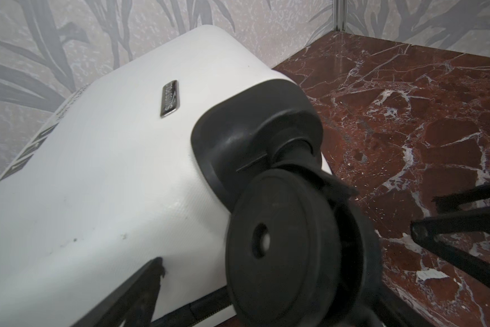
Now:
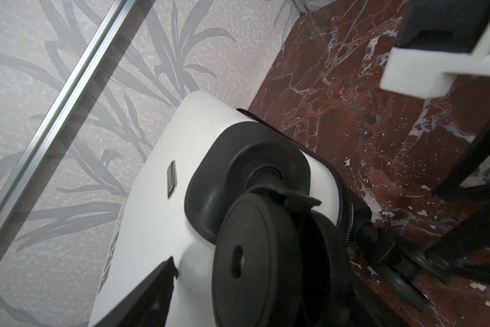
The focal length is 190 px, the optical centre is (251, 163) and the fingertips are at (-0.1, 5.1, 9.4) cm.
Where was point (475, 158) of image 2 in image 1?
[436, 229]
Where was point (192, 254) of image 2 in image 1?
[188, 190]
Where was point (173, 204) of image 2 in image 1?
[170, 126]
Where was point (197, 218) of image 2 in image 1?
[206, 154]
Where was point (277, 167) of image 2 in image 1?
[313, 146]
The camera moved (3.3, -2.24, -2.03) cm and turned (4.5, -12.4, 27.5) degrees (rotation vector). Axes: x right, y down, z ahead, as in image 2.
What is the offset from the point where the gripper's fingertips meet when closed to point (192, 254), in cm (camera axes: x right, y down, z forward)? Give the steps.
Same point in image 1: (188, 190)
Lens distortion: small
With the camera's turn undone = (188, 190) rotated by (-4.5, 12.4, -27.5) degrees = (251, 220)
Shift in x = 251 - 192 = 59 px
Pixels from centre = 251 - 251 = 0 px
Depth = (focal length · move right - pixels from centre · move ahead) / shift = (190 · 3.3 - 0 · (-2.03)) / 59 = (627 - 0) / 59 = 627 / 59 = 10.6 cm
Right of the camera ≈ -3.3 cm
Down from the camera ≈ 4.8 cm
From the fingertips = (right, down, depth) - fingertips = (-3.3, 4.8, 10.6) - (-0.1, 5.1, 9.4) = (-3.2, -0.3, 1.2) cm
If I closed now, would that point be between the fingertips? maybe
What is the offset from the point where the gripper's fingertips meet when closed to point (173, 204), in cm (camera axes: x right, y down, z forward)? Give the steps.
Same point in image 1: (170, 126)
Lens distortion: small
With the camera's turn undone = (170, 126) rotated by (-4.5, 12.4, -27.5) degrees = (210, 172)
Shift in x = 210 - 173 = 37 px
Pixels from centre = 210 - 251 = -41 px
Depth = (focal length · move right - pixels from centre · move ahead) / shift = (190 · 3.3 - (-41) · (-2.03)) / 37 = (627 - 83.23) / 37 = 543.77 / 37 = 14.7 cm
Right of the camera ≈ -6.1 cm
Down from the camera ≈ 3.0 cm
From the fingertips = (right, down, depth) - fingertips = (-6.1, 3.0, 14.7) - (-0.1, 5.1, 9.4) = (-6.0, -2.1, 5.3) cm
If I closed now, would that point be between the fingertips? no
